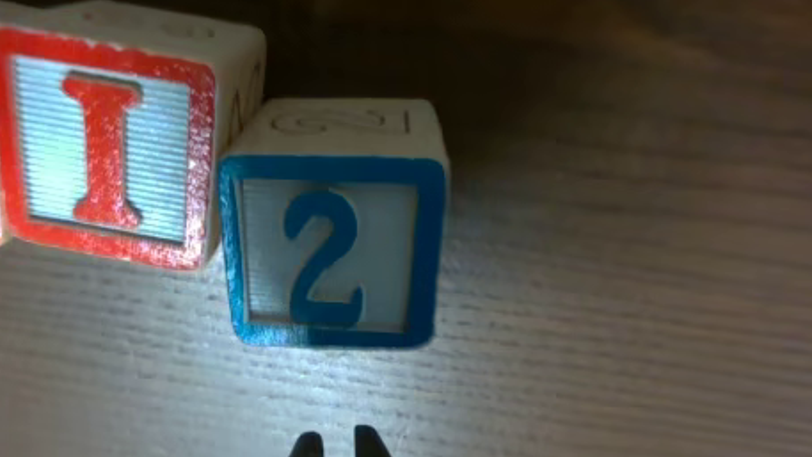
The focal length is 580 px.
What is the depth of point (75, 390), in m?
0.14
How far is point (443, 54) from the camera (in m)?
0.09
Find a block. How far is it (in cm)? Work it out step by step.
Pixel: (334, 164)
Opposite edges: (222, 224), (443, 224)
Span in the image = 443 - 222 = 221 px
Actual span ≈ 2.9 cm
Depth = focal length · actual span / span in the image = 580 · 2.9 / 221 = 7.6 cm
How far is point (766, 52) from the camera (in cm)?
8.7
